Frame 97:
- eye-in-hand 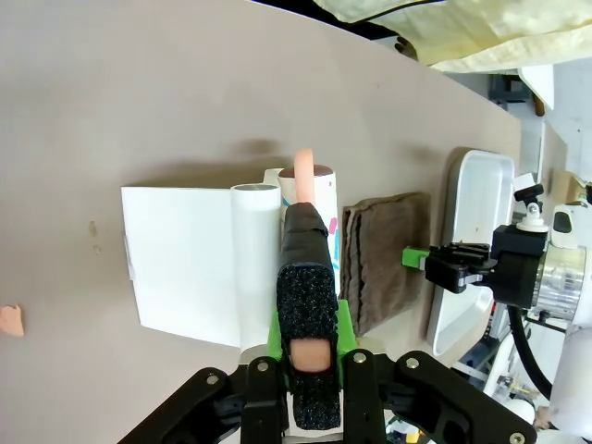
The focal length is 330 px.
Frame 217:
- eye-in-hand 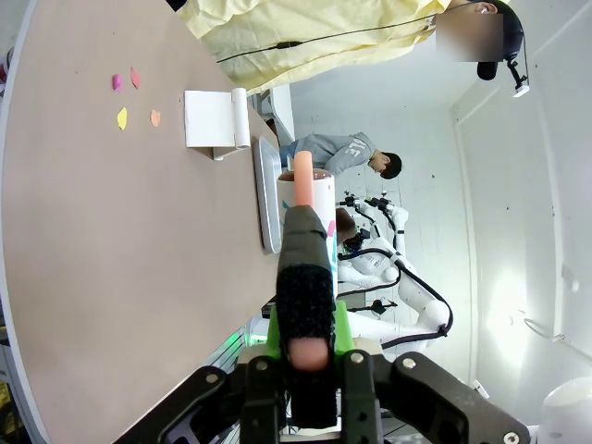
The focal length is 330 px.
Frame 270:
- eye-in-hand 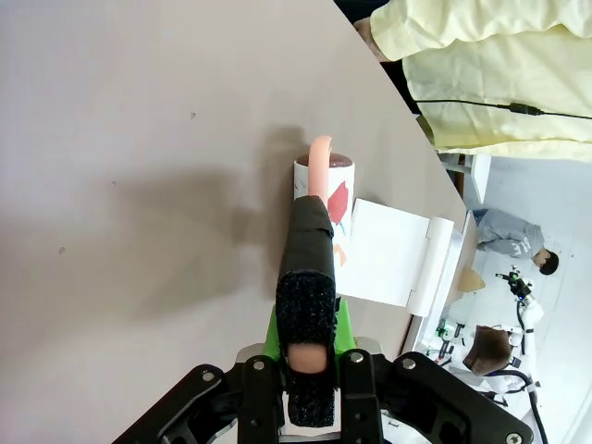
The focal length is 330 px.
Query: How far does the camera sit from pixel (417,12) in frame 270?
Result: Along the camera's viewing axis, pixel (417,12) in frame 270 is 42.0 cm out.
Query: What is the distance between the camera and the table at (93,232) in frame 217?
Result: The distance from the camera to the table at (93,232) in frame 217 is 29.0 cm.
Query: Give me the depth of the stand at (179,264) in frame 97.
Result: From where the picture was taken, the stand at (179,264) in frame 97 is about 19.7 cm away.
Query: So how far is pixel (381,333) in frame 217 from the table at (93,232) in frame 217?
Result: Measured point to point, pixel (381,333) in frame 217 and the table at (93,232) in frame 217 are 101.0 cm apart.
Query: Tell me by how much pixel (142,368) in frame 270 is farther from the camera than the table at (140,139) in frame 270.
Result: Along the optical axis, pixel (142,368) in frame 270 is offset behind the table at (140,139) in frame 270 by 3.1 cm.
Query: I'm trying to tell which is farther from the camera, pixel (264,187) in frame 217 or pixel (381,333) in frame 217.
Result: Comparing pixel (264,187) in frame 217 with pixel (381,333) in frame 217, the object at greater depth is pixel (381,333) in frame 217.
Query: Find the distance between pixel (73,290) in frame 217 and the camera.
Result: Pixel (73,290) in frame 217 lies at roughly 25.3 cm from the camera.
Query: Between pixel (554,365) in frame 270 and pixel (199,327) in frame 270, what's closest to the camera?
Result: Looking at pixel (554,365) in frame 270 and pixel (199,327) in frame 270, the camera sits closer to pixel (199,327) in frame 270.
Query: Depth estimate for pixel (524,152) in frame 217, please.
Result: Seen from the camera, pixel (524,152) in frame 217 lies at a depth of 223.2 cm.
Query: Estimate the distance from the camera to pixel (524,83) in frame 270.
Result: The depth of pixel (524,83) in frame 270 is 45.3 cm.
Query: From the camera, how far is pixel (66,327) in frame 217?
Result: The photo places pixel (66,327) in frame 217 at a depth of 23.6 cm.
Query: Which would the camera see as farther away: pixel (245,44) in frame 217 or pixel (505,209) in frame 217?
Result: Checking pixel (245,44) in frame 217 against pixel (505,209) in frame 217, the farther from the camera turns out to be pixel (505,209) in frame 217.
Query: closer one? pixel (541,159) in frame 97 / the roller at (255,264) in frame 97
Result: Comparing pixel (541,159) in frame 97 with the roller at (255,264) in frame 97, the nearer to the camera is the roller at (255,264) in frame 97.
